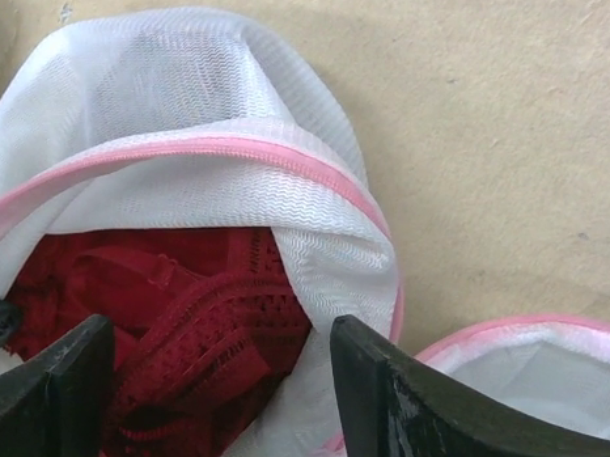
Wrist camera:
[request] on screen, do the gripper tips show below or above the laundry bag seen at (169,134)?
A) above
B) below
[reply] B) below
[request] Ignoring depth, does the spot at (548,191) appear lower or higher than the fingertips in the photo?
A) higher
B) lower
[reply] A) higher
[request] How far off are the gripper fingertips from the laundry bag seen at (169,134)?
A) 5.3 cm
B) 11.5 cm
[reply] A) 5.3 cm
